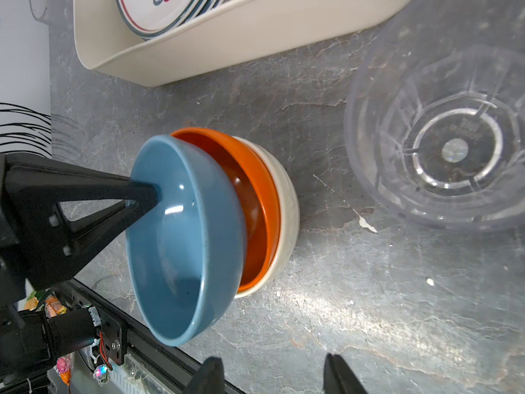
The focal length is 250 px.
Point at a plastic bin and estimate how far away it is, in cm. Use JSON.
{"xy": [246, 30], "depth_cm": 18.1}
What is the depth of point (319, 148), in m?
0.21
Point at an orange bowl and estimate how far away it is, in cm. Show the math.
Pixel: (244, 166)
Edge pixels: (210, 129), (269, 266)
Apparent size = √((269 − 210)² + (266 − 129)²) = 149 px
Actual size ≈ 9.1 cm
Distance from the camera = focal length × actual size / apparent size = 250 × 9.1 / 149 = 15.3 cm
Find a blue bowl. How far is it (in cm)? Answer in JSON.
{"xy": [186, 241], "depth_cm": 19.6}
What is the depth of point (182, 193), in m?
0.19
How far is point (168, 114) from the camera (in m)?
0.32
